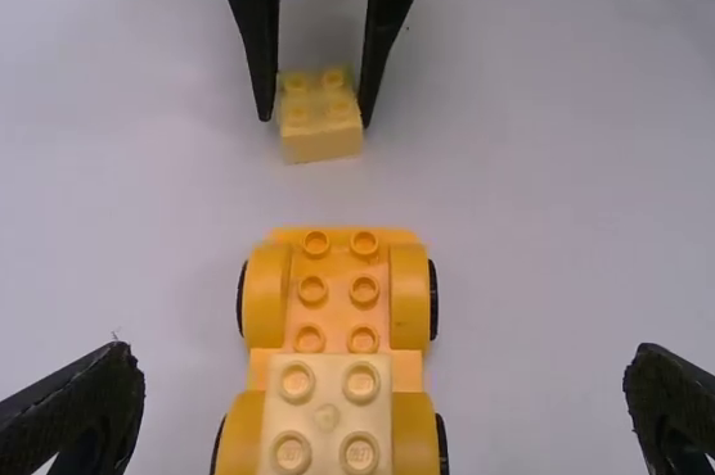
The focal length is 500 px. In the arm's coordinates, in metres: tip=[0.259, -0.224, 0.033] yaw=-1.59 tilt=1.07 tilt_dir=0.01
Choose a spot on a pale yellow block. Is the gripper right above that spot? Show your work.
Pale yellow block: at (324, 431)
Where the gripper would land: (386, 411)
Gap right in the image ≈ -0.015 m
Gap up in the image ≈ -0.004 m
Image right, in the arm's axes = (cos(yaw), sin(yaw)) = (cos(-1.59), sin(-1.59)) = (-0.019, -1.000)
Image up, in the arm's axes = (-sin(yaw), cos(yaw)) = (1.000, -0.019)
Move = gap right · image right + gap up · image up = -0.015 · (-0.019, -1.000) + (-0.004) · (1.000, -0.019) = (-0.004, 0.015) m
New position = tip + move = (0.259, -0.224) + (-0.004, 0.015) = (0.255, -0.209) m
Distance to move = √((-0.004)² + 0.015²) = 0.016 m
Lined up (within 0.02 m)? 0.016 < 0.02, so yes
